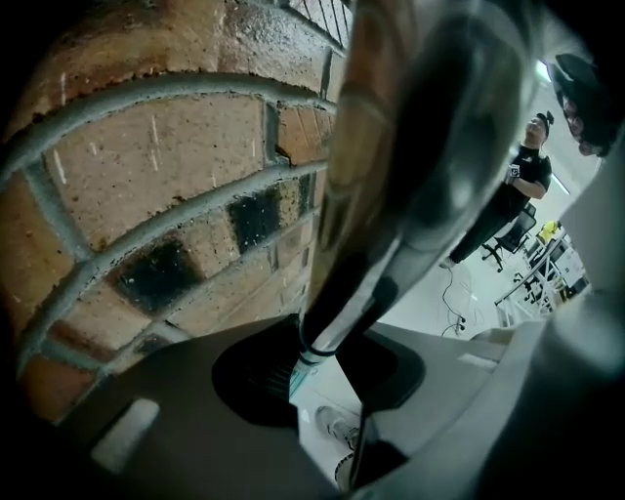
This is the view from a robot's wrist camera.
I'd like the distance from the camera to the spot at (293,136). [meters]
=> The depth is 0.098 m.
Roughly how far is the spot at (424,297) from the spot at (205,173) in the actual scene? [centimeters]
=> Just about 141.6 cm.
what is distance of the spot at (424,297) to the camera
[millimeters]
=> The camera is 1006 mm from the spot at (424,297).
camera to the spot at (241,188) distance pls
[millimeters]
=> The depth is 87 mm.
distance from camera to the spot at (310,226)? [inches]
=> Close to 7.9 in.
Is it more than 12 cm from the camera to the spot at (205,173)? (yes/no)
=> No.
